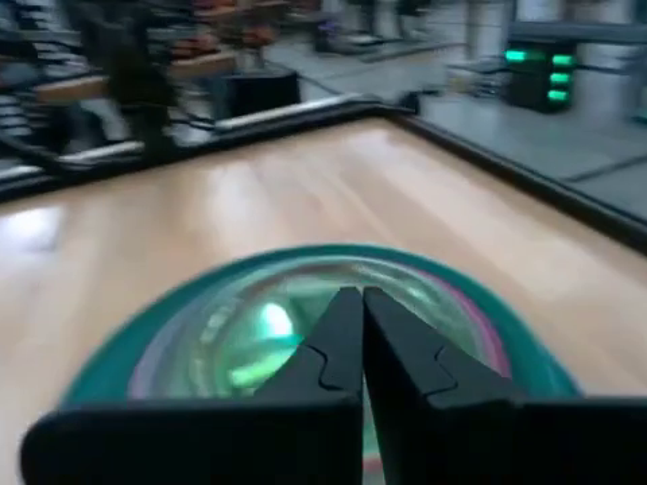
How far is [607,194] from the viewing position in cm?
216.4

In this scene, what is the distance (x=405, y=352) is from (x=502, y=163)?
0.46m

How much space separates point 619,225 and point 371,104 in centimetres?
47.8

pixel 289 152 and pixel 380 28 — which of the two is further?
pixel 380 28

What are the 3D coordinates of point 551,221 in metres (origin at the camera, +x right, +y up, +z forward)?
(0.207, 0.019, 0.397)

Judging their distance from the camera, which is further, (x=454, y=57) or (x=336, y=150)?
(x=454, y=57)

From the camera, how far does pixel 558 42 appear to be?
3.08 m

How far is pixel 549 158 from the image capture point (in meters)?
2.62

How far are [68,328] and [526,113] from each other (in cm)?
363.3

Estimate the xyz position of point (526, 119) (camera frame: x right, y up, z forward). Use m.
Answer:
(1.510, 0.918, 3.260)

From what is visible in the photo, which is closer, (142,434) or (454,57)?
(142,434)

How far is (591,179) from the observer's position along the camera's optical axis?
2.33m

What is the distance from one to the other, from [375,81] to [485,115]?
4.654 feet

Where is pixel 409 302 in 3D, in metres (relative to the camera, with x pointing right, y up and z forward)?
(0.056, -0.039, 0.287)

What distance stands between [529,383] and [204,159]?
57.3 centimetres

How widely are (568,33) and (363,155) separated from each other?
131.06 inches

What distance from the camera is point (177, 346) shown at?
0.873ft

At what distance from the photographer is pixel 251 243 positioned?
1.416ft

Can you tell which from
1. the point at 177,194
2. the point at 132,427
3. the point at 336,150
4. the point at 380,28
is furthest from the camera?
the point at 380,28

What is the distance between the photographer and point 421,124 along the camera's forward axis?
0.64m

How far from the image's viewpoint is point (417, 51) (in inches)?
204.64

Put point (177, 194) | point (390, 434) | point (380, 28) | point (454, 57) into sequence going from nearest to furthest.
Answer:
point (390, 434) → point (177, 194) → point (454, 57) → point (380, 28)

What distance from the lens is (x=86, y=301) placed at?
37.9 cm
